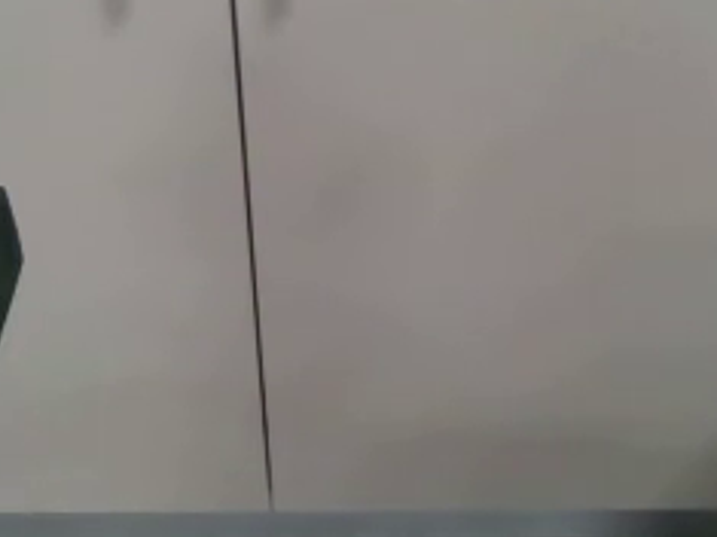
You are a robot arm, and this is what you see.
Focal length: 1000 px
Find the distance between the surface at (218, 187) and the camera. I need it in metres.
It's 0.56 m away.
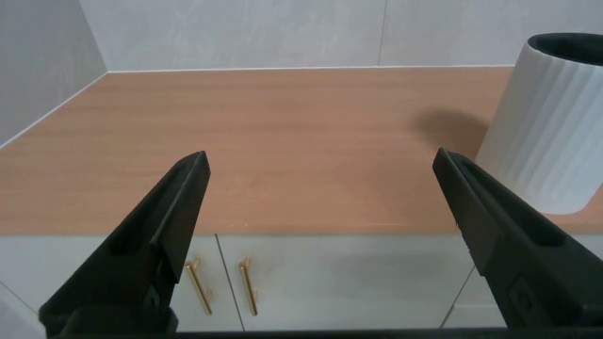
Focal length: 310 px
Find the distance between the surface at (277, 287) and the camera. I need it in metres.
It's 0.49 m away.
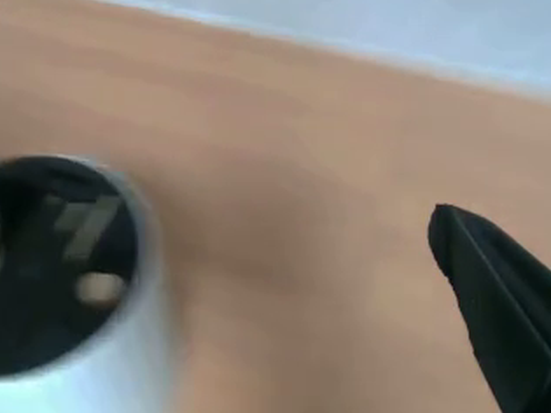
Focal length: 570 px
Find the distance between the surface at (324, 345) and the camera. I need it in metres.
It's 0.51 m away.
